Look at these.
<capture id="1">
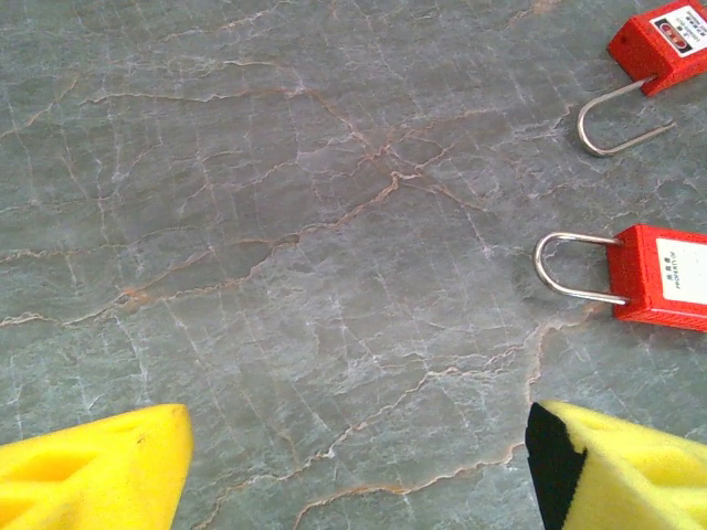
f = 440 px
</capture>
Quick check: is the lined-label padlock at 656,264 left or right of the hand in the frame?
right
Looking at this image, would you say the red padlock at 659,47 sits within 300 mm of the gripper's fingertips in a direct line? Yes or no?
yes
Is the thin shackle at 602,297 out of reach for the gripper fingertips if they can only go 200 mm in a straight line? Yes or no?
no
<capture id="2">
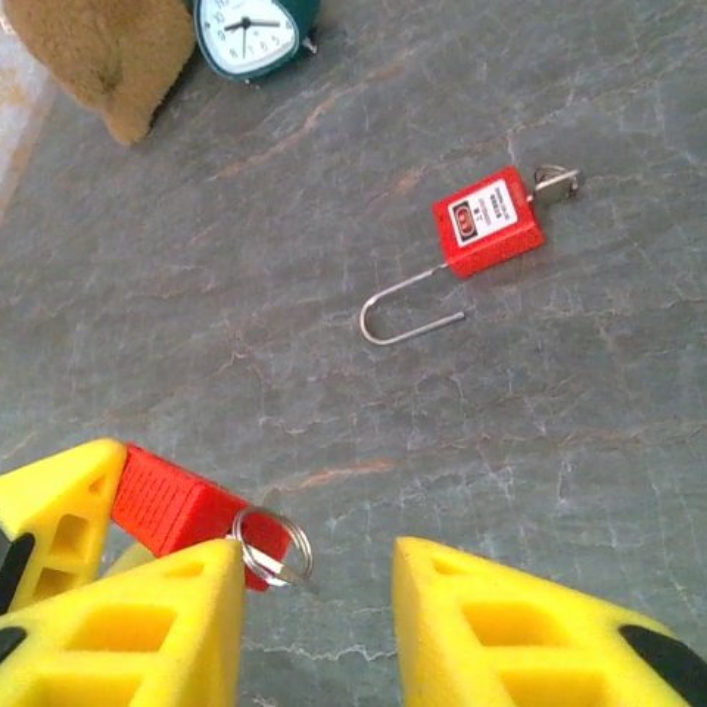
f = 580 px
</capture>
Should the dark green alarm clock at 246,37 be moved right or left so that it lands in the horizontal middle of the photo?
right
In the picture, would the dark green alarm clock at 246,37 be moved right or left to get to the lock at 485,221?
right
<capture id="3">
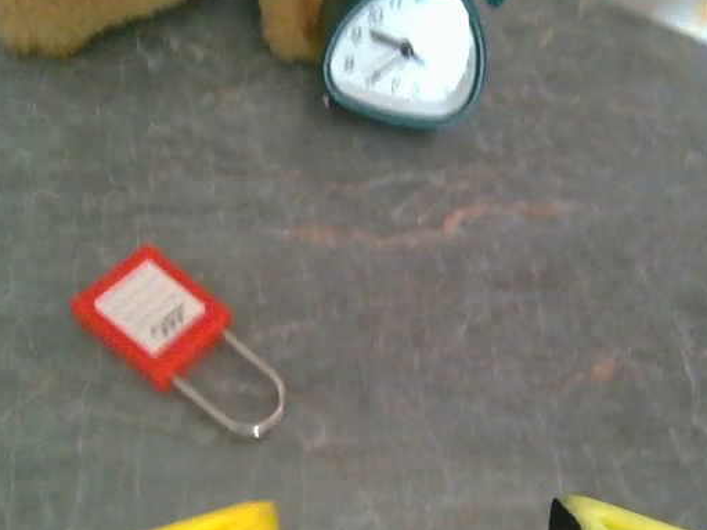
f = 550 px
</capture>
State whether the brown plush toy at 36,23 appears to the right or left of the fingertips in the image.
left
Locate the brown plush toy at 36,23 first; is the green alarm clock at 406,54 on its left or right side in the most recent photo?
right
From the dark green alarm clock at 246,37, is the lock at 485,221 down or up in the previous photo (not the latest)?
down
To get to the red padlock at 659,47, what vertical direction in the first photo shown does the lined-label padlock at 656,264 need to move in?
up
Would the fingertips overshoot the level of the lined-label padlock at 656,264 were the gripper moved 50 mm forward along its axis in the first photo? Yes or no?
no
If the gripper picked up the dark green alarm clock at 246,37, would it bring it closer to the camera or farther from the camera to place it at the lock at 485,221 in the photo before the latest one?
closer
